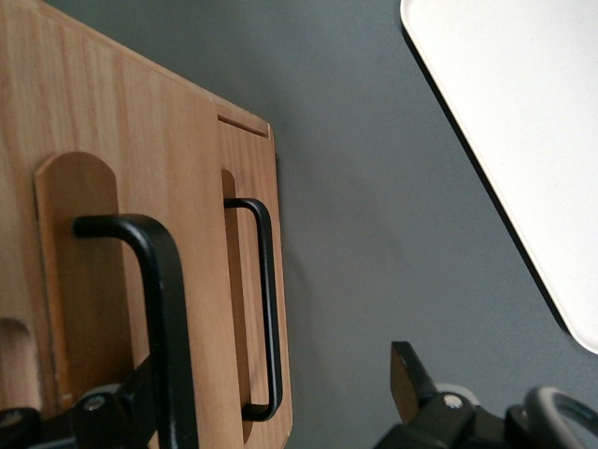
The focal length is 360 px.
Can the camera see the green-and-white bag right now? No.
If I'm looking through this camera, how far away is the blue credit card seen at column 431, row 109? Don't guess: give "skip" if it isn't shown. skip
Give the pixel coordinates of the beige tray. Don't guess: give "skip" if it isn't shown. column 523, row 140
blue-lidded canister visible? No.
